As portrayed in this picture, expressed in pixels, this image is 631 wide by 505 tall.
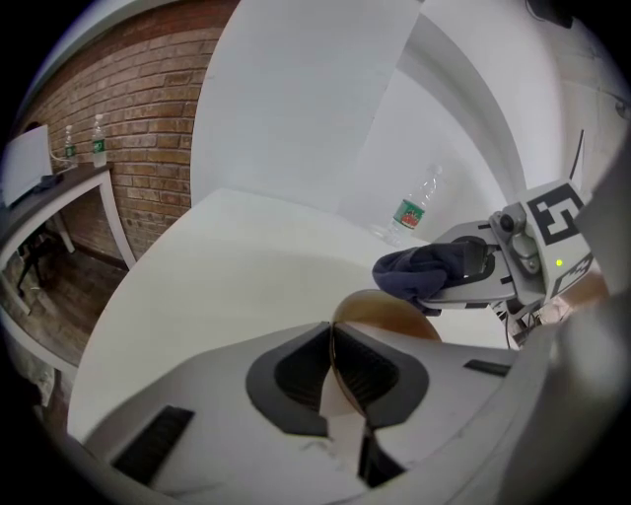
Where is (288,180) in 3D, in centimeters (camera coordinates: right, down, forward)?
(-8.5, -16.4, 33.6)

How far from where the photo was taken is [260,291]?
0.15 m

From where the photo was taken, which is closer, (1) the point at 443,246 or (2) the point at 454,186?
(1) the point at 443,246

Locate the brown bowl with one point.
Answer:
[388, 315]

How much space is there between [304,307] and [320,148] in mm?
326

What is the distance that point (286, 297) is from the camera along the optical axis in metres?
0.16

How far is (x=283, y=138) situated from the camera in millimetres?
275

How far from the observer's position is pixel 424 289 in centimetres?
11.7

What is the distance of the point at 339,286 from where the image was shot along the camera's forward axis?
0.20 meters

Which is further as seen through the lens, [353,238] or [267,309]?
[353,238]

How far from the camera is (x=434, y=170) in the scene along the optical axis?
0.27m

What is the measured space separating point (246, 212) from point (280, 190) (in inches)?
4.73

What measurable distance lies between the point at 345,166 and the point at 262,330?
364 millimetres

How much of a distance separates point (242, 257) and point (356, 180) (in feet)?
1.23

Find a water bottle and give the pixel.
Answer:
(409, 213)

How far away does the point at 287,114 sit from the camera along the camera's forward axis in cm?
24.4

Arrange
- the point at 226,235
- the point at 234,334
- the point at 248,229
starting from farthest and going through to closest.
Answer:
the point at 248,229 > the point at 226,235 > the point at 234,334

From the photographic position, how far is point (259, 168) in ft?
1.00

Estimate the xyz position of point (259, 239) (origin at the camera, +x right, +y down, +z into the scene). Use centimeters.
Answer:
(-9.8, -1.5, 21.7)
